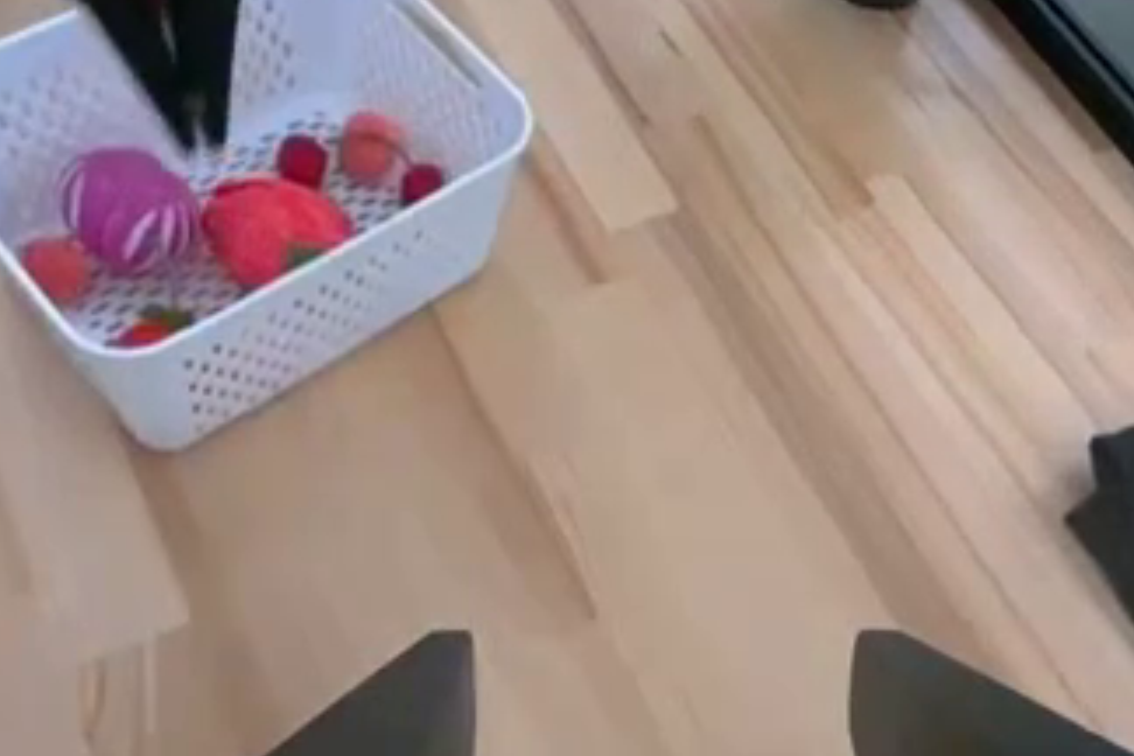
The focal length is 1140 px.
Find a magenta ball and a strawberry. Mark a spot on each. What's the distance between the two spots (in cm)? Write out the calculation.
Magenta ball: at (127, 201), depth ≈ 43.6 cm
Strawberry: at (306, 162), depth ≈ 49.6 cm
Difference in the image plane ≈ 6.3 cm
Depth difference = 49.6 − 43.6 = 6.0 cm
Total distance = √(difference in the image plane² + depth difference²) = √(6.3² + 6.0²) = 8.7 cm
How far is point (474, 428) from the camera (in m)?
0.470
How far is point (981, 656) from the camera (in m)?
0.460
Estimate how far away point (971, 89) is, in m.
0.614
